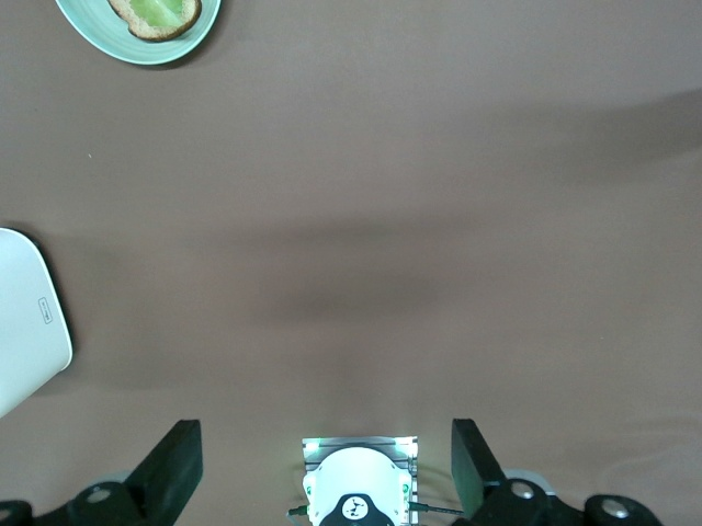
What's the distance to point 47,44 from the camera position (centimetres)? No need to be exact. 52 cm
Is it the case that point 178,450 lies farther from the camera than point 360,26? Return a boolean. False
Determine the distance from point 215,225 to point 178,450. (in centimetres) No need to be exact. 50 cm
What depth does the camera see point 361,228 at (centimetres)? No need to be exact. 59 cm
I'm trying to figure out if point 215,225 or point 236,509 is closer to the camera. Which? Point 215,225
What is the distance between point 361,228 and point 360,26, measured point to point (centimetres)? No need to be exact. 25 cm
